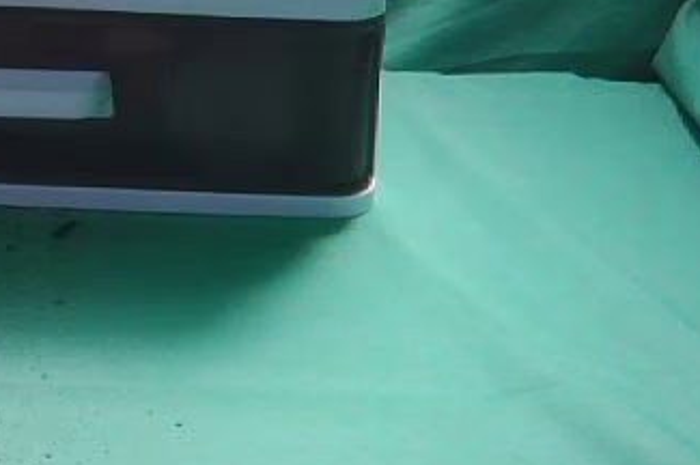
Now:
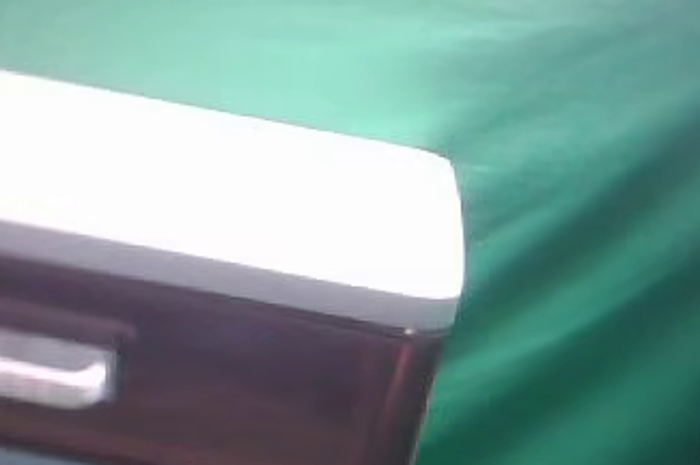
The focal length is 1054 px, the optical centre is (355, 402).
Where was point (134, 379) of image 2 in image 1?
out of view
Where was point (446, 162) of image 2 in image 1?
out of view
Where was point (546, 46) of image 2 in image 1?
out of view
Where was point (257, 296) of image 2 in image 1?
out of view
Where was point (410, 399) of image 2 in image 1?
out of view
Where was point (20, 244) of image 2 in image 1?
out of view
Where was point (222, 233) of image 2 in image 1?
out of view
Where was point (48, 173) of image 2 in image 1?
out of view
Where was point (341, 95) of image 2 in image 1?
out of view
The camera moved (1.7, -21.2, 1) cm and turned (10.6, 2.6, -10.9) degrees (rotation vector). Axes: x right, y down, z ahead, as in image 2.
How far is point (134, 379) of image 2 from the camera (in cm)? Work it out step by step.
Same point in image 1: out of view, so can't triangulate
Depth ≈ 38.8 cm
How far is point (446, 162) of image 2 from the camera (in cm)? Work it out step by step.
Same point in image 1: out of view, so can't triangulate
Depth ≈ 55.6 cm
